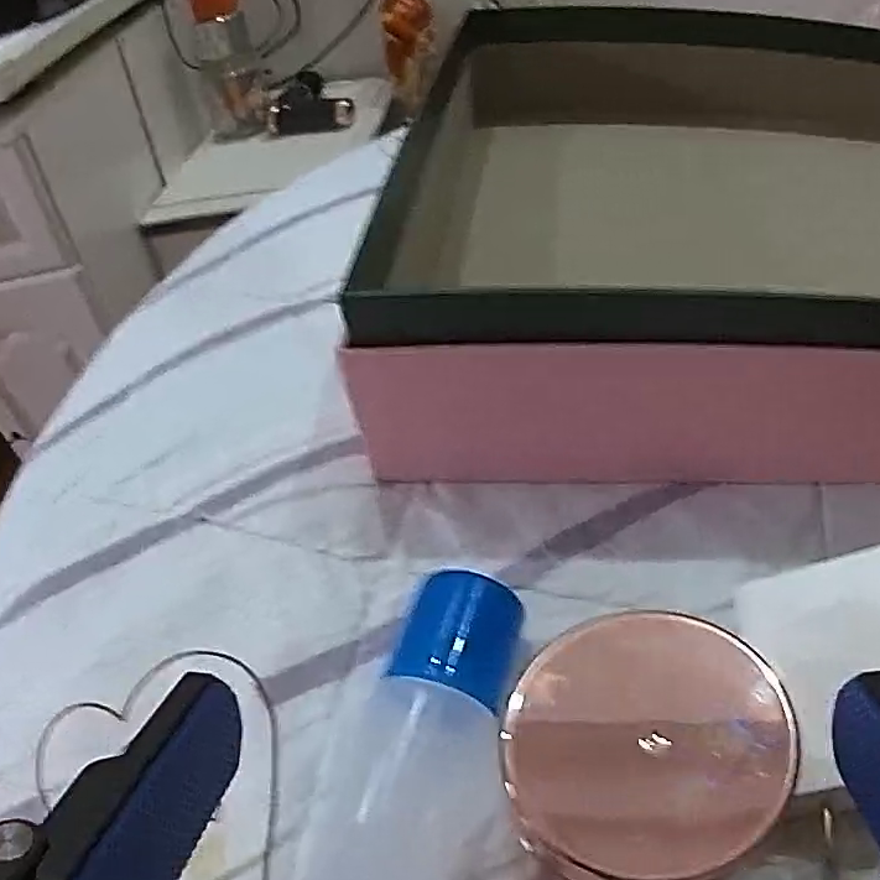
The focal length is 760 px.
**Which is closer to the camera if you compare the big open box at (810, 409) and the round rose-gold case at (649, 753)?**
The round rose-gold case

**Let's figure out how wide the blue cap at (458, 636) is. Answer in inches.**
0.9 in

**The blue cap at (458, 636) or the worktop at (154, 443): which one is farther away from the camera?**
The worktop

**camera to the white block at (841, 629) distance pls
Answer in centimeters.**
14.0 cm

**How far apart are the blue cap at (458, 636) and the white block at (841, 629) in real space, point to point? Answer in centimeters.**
7.6 cm

